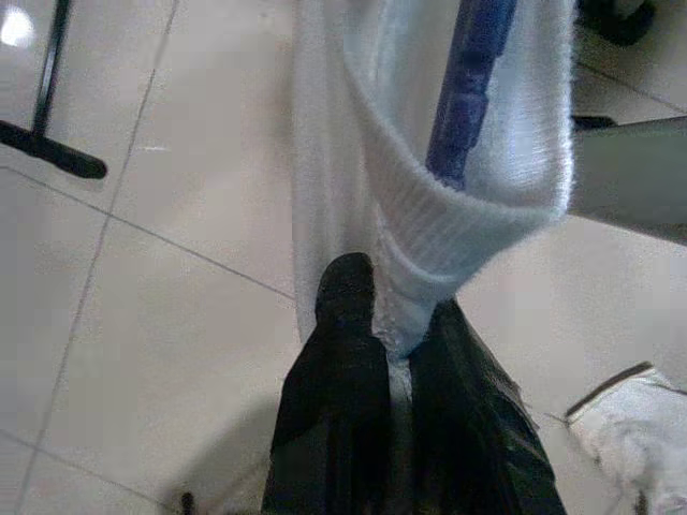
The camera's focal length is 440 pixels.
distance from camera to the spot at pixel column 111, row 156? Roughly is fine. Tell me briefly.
Approximately 0.75m.
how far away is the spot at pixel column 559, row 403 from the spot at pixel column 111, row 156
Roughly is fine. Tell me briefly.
Close to 0.93m.
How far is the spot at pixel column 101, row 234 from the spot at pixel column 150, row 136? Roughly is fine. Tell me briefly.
Looks like 0.21m.
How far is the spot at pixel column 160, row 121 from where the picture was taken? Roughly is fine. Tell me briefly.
I'd say 0.73m.
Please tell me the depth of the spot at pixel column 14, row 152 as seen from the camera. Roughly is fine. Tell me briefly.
It's about 0.75m away.
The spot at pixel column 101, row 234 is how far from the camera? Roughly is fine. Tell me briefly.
0.79m from the camera.
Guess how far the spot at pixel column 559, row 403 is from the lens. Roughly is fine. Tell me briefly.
Estimated at 0.82m.
